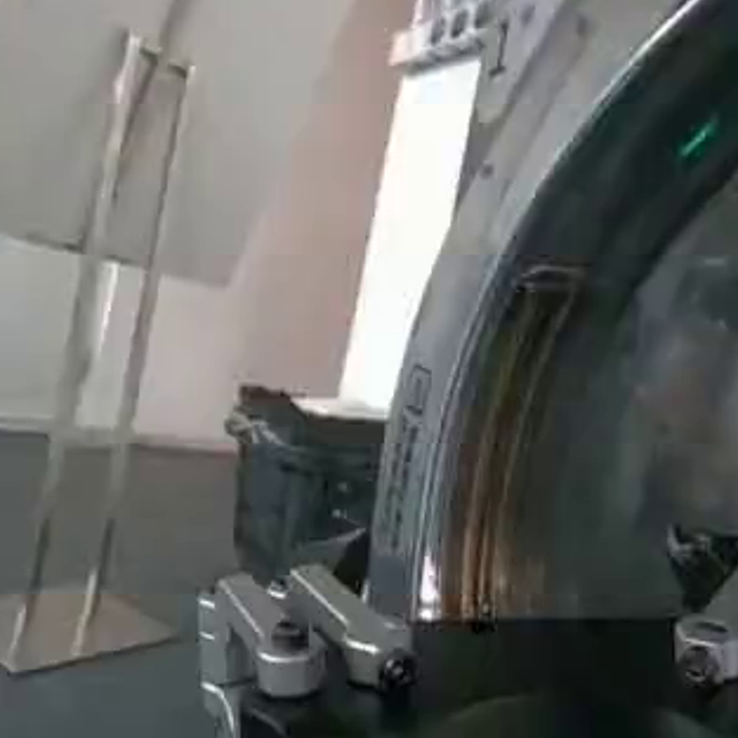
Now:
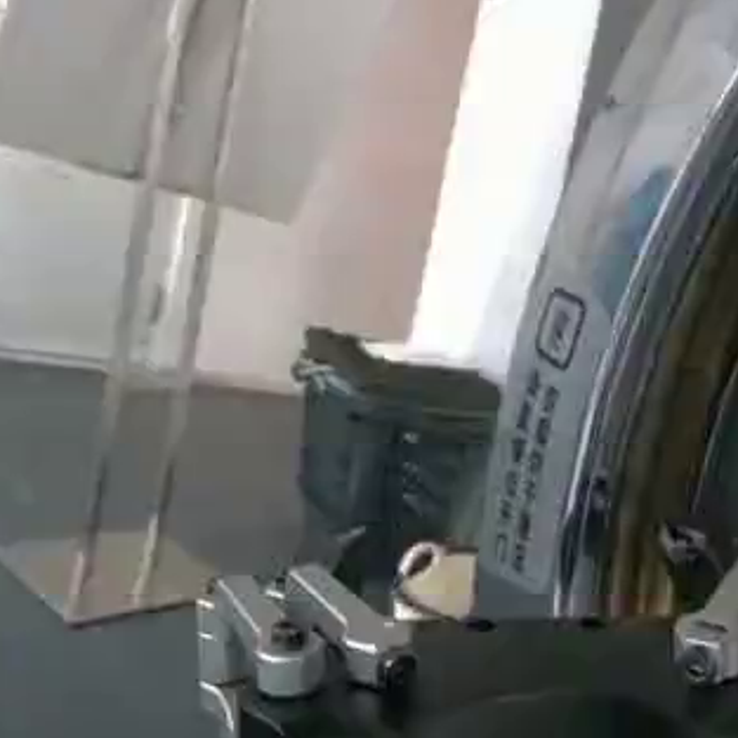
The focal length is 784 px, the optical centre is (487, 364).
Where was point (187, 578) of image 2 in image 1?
[126, 628]
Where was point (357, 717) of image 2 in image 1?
on the gripper
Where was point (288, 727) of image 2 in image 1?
on the gripper
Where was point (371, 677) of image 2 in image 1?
on the gripper
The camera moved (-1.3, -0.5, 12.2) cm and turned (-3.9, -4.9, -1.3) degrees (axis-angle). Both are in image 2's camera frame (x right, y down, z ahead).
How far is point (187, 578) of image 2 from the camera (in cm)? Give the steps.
Match in image 1: (126, 628)
Lens distortion: small
With the camera's turn undone = (126, 628) rotated by (3.9, 4.9, 1.3) degrees = (206, 555)
Shift in y = 555 − 578 = -23 px
Pixels from centre = 555 − 364 = 191 px
Depth = (focal length × move down − pixels from centre × move ahead) / shift = (784 × (-0.5) − 191 × 12.2) / (-23) = (-392 − 2330.2) / (-23) = -2722.2 / (-23) = 118.4 cm
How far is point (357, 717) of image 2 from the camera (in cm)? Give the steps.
Match in image 1: it moves with the camera, so can't triangulate
Estimated depth ≈ 11.9 cm
